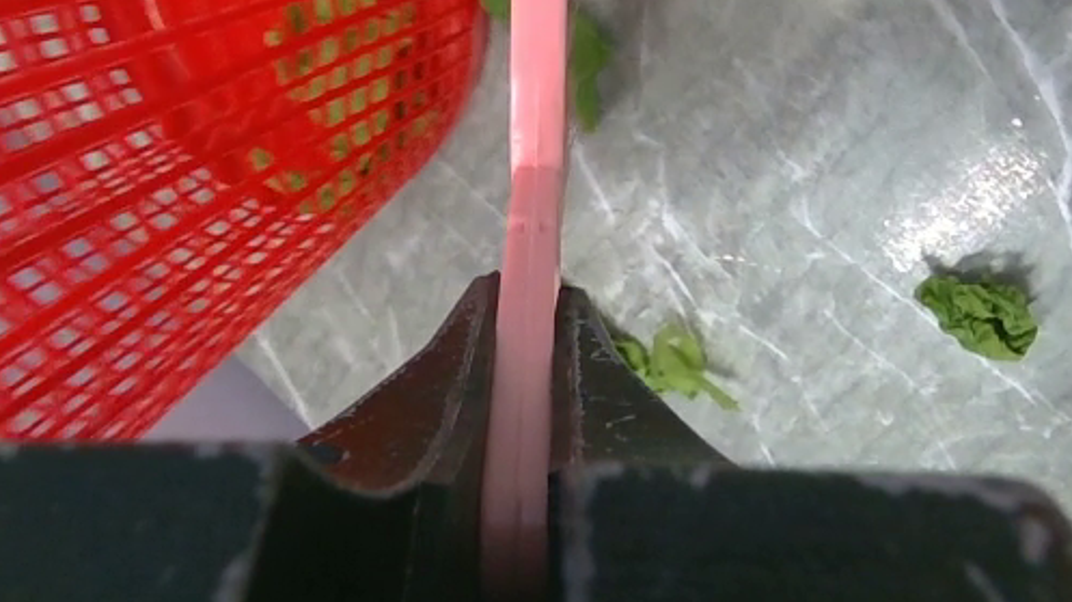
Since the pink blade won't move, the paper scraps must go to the left in the image to meet it.
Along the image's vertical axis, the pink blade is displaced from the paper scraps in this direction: up.
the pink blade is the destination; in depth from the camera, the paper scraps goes closer
